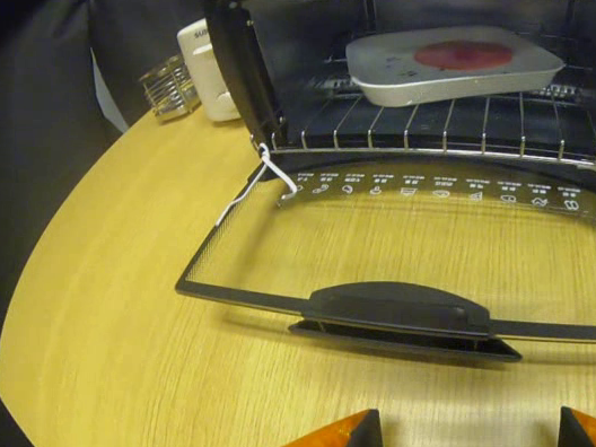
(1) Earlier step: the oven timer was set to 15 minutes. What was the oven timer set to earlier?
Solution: 15 minutes
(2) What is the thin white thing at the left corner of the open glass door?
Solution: It looks like a piece of white string or cord tied near the door's hinge.
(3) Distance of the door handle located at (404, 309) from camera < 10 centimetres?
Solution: No
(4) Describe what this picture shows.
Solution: A toaster oven sits on a light wooden table with its glass door open and a pale container with a red patch on its rack, while orange and black gripper tips show at the bottom edge.
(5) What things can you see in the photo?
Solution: Open toaster oven, wire rack, pale container, string, table, gripper fingertips
